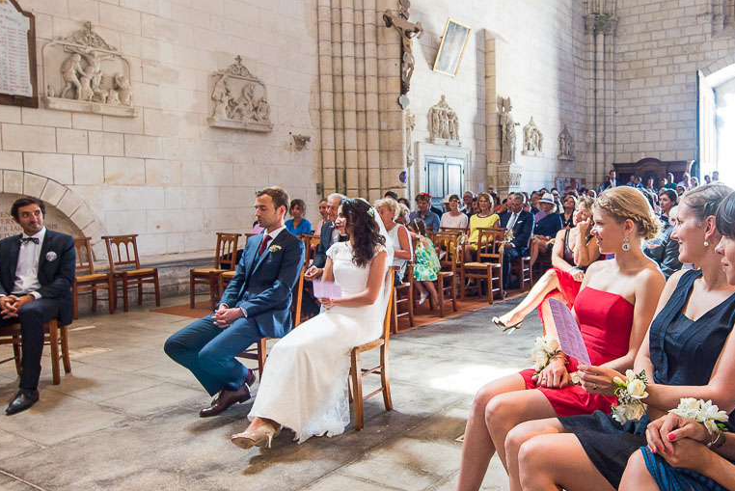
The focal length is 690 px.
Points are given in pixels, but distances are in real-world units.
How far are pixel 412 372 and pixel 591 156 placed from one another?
48.8ft

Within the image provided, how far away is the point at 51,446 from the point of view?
11.6ft

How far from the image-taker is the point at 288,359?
11.3ft

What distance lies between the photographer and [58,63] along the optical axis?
765cm

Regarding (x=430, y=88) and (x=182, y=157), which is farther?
(x=430, y=88)

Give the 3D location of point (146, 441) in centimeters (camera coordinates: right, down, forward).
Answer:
(-115, 103, 358)

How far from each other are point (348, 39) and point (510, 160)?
4933 mm

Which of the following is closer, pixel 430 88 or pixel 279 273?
pixel 279 273

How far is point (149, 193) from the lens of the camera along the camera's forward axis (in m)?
8.54

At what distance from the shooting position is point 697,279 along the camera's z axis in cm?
208

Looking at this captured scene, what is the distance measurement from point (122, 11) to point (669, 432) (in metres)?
8.33

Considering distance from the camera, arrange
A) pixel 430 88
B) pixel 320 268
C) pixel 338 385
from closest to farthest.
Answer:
pixel 338 385 → pixel 320 268 → pixel 430 88

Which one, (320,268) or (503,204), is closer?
(320,268)

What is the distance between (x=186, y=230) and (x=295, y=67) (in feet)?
10.2

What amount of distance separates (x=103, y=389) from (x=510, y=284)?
19.6 ft

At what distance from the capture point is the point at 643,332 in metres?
2.25

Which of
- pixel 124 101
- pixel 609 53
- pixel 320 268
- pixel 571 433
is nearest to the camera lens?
pixel 571 433

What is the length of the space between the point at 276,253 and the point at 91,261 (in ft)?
13.8

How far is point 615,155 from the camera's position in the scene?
1814 cm

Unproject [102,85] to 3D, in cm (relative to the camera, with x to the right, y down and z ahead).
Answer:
(-295, -177, 801)

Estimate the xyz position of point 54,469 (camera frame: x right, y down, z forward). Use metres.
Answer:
(-1.46, 1.05, 3.21)

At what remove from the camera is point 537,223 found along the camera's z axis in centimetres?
958

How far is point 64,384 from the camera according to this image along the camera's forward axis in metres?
4.79
